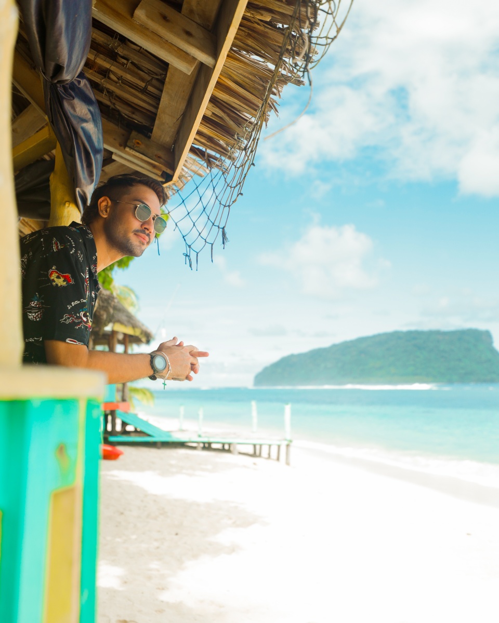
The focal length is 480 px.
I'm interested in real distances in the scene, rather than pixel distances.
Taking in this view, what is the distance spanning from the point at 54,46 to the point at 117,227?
2.42ft

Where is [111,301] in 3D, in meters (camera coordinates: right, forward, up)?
(-3.57, 12.51, 0.26)

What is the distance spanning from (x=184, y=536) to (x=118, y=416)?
8730 mm

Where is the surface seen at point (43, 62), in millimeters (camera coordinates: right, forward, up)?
(-835, 1962, 1010)

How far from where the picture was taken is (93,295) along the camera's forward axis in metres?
1.80

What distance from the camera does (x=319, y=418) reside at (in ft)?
141

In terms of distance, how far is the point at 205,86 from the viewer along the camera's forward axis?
2504 mm

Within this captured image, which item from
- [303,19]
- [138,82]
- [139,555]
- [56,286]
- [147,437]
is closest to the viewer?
[56,286]

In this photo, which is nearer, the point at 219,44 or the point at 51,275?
the point at 51,275

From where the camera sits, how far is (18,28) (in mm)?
2781

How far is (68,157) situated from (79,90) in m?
0.36

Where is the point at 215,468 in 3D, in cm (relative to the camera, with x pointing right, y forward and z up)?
(-74, 1075, -349)

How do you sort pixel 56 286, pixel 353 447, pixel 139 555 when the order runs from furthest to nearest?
pixel 353 447 → pixel 139 555 → pixel 56 286

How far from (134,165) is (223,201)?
2.26 ft

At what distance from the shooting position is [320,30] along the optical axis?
2012mm

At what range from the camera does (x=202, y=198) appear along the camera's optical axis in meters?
3.60

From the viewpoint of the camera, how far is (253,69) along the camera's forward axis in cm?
253

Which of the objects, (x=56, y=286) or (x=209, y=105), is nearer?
(x=56, y=286)

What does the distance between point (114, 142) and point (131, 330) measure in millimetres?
10941

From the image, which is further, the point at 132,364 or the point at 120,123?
the point at 120,123

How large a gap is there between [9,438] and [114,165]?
3473mm

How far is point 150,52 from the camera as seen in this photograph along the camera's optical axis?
8.02 feet

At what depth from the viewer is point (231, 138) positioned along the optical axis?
3152 millimetres
